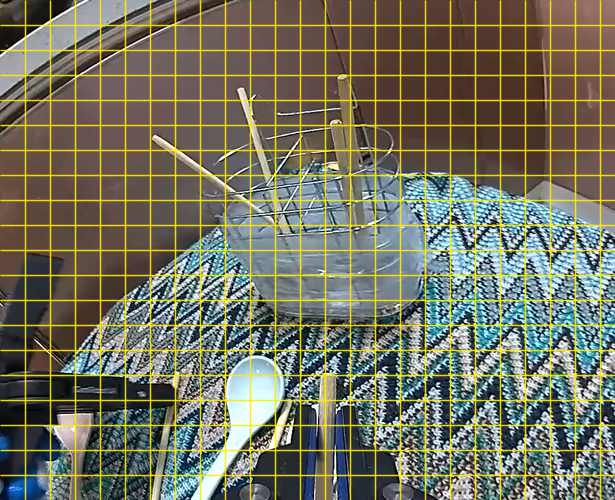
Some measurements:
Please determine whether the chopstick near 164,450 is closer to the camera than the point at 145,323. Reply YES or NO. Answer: YES
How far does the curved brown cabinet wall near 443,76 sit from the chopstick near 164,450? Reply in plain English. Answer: Straight-line distance, the chopstick near 164,450 to the curved brown cabinet wall near 443,76: 0.709 m.
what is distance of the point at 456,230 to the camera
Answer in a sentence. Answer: The distance from the camera to the point at 456,230 is 0.357 m.
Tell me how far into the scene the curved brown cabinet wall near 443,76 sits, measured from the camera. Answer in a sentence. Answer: The camera's distance to the curved brown cabinet wall near 443,76 comes out to 0.641 m.
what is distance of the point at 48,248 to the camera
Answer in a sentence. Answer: From the lens, the point at 48,248 is about 0.410 m away.
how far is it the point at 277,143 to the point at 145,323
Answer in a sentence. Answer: The point at 145,323 lies at a distance from the point at 277,143 of about 0.296 m.
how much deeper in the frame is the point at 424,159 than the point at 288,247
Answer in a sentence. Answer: Depth-wise, the point at 424,159 exceeds the point at 288,247 by 0.430 m.
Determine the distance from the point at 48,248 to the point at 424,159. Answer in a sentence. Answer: Taking depth into account, the point at 48,248 and the point at 424,159 are 0.634 m apart.
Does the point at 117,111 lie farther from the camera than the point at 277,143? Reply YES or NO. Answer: NO
